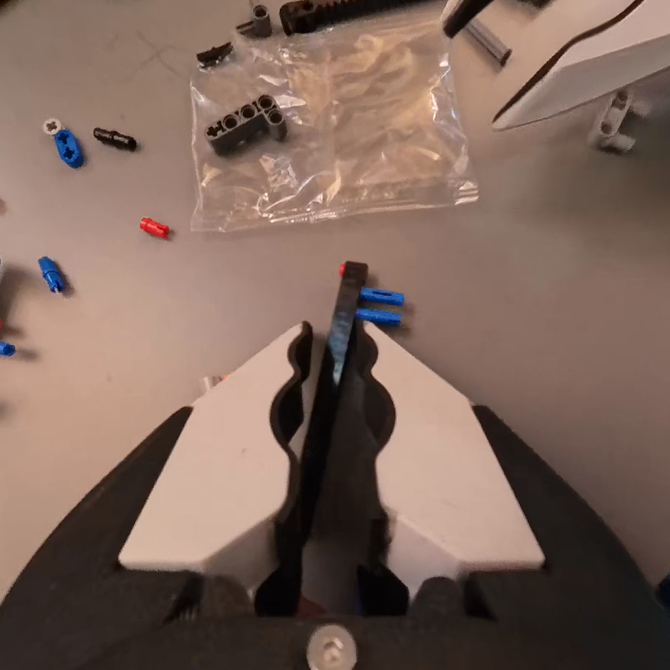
Depth of the spot at pixel (54, 89) from the viewer? Use a full sentence. -> From where the picture was taken, the spot at pixel (54, 89) is about 186 millimetres away.
Please tell me the depth of the spot at pixel (341, 106) as seen from the camera. Use a full sentence. -> The spot at pixel (341, 106) has a depth from the camera of 181 millimetres.
Find the distance between the spot at pixel (542, 276) and the camera. Use a full sentence. -> The z-distance from the camera to the spot at pixel (542, 276) is 162 millimetres.
depth from camera for the spot at pixel (354, 183)
Use a full sentence. -> The spot at pixel (354, 183) lies at roughly 172 millimetres from the camera.
What distance is the spot at pixel (52, 392) from the camera at? Use a full sentence. -> Seen from the camera, the spot at pixel (52, 392) lies at a depth of 154 millimetres.
Estimate how far from the lens the spot at pixel (517, 452) is. Use a full sentence. -> The spot at pixel (517, 452) has a depth from the camera of 80 millimetres.
